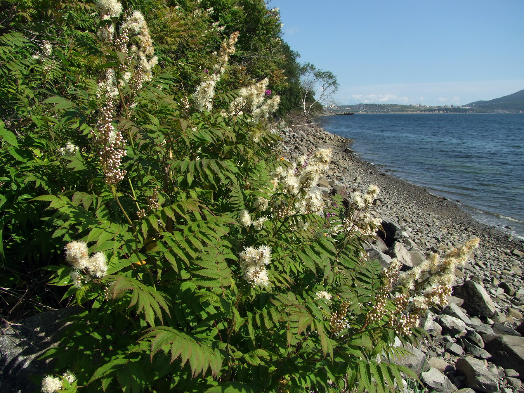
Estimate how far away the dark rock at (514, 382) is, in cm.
514.5
